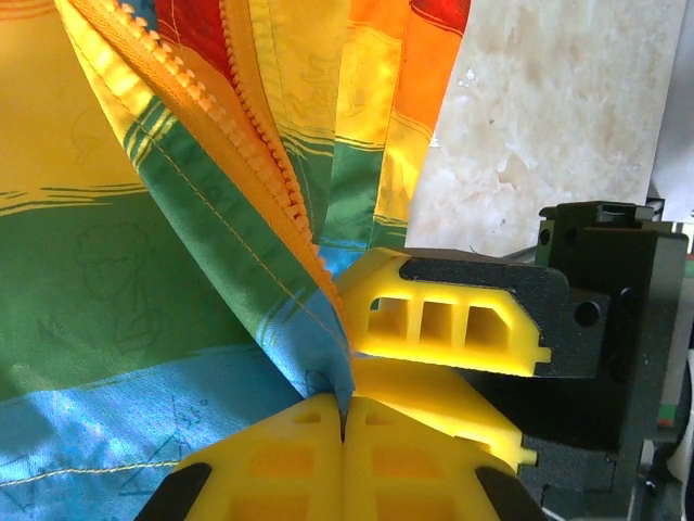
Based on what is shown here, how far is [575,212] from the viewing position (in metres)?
0.124

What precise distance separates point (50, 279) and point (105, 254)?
0.017m

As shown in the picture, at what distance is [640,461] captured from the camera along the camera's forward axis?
0.102 metres

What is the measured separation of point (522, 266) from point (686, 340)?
4.5 centimetres

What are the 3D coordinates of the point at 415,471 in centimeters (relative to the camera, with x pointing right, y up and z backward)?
(1.3, -3.5, -7.1)

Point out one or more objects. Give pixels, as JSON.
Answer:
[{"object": "orange zipper", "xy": [233, 130]}]

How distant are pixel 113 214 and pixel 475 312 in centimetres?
11.3

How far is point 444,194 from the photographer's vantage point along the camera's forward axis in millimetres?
303

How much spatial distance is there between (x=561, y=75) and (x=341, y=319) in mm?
372

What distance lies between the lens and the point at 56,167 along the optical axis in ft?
0.434

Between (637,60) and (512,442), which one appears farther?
(637,60)

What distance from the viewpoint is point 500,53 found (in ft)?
1.010

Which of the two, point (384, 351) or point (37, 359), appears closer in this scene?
point (384, 351)

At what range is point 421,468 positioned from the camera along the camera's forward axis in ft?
0.232

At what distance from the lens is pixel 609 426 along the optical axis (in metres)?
0.100

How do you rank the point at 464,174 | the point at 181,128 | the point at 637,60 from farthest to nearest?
1. the point at 637,60
2. the point at 464,174
3. the point at 181,128

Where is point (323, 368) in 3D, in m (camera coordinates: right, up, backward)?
(-0.004, -0.024, -0.099)

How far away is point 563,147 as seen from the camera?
1.305 ft
